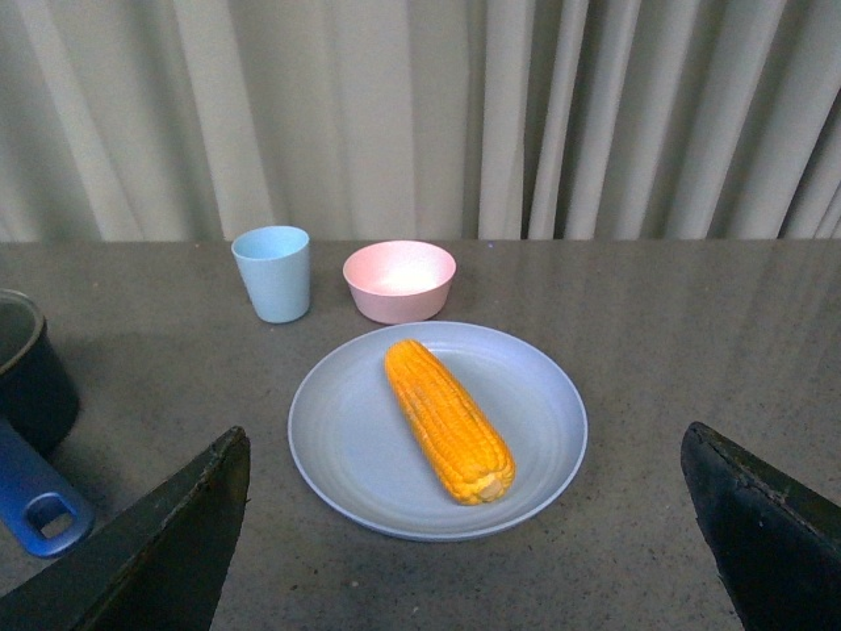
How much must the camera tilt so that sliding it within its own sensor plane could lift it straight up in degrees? 33 deg
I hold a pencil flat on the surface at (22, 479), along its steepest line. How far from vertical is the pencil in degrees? 82 deg
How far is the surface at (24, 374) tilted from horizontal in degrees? 83 deg
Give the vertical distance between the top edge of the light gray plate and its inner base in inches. 1.0 inches
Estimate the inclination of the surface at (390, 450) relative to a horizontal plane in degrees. 1 deg
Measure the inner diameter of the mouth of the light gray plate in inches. 8.3 inches
